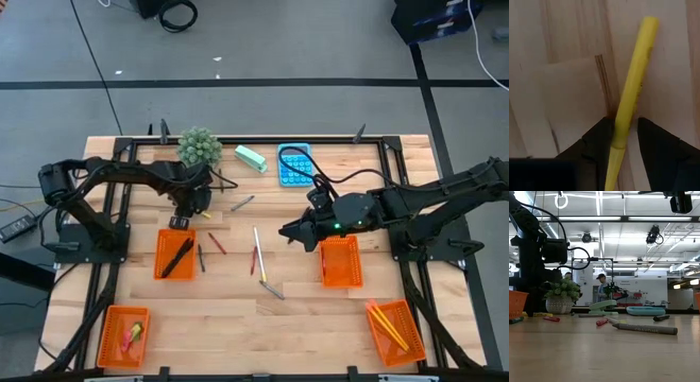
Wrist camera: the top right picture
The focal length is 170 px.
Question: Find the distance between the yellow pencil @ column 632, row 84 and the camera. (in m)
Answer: ~0.092 m

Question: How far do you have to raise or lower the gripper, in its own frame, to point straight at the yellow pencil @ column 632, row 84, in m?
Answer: up by 0.030 m

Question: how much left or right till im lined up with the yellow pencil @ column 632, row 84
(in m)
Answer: right by 0.001 m

